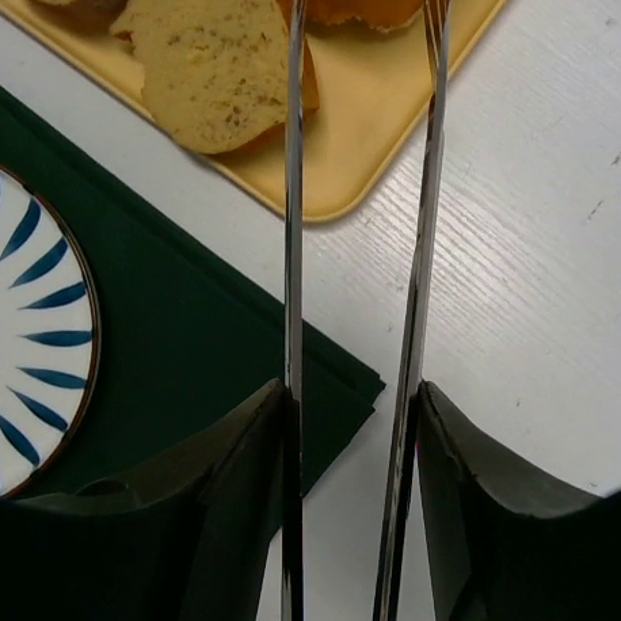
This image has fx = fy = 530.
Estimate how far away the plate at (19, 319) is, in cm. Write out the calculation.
Actual size ≈ 16.5 cm
Edges: (19, 182), (19, 486)
Size in pixels = 486 − 182 = 304 px
Depth = focal length × actual size / size in pixels = 530 × 16.5 / 304 = 28.8 cm
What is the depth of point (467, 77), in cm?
28.5
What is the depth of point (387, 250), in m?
0.29
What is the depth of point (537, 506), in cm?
6.6
